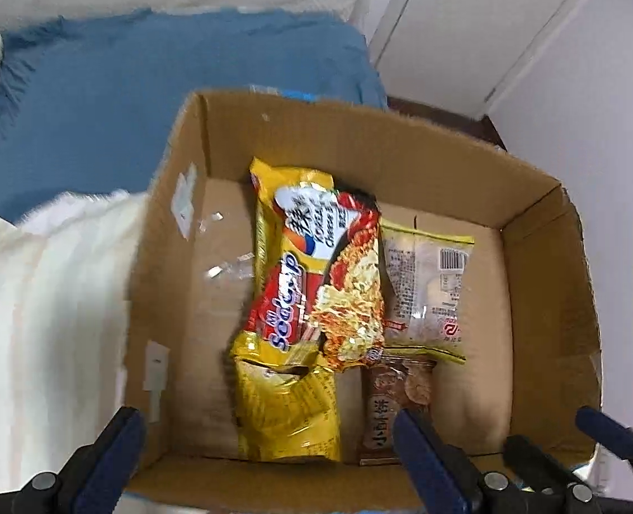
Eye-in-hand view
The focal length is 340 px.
How far away does the yellow snack bag located at [288, 413] sit from the point where this was shot? Roughly is fine. Reply in plain English. Answer: The depth is 196 mm.
How far away does the cardboard box located at [539, 292] sit from the point where this was shot? Roughly is fine. Reply in plain English. Answer: The depth is 285 mm.
How far away does the point at [348, 419] sit from the point where this was shot? Roughly is fine. Reply in plain English. Answer: The depth is 241 mm.
How far away does the point at [315, 404] sit from the point where this was shot? Roughly is fine. Reply in plain English. Answer: The depth is 203 mm.
How far away does the red-yellow noodle packet located at [316, 270] sit from the point where this was shot? Roughly is fine. Reply in plain English. Answer: The depth is 239 mm.
How far away does the point at [372, 255] sit from the point where this was shot? Roughly is fine. Reply in plain English. Answer: The depth is 263 mm.
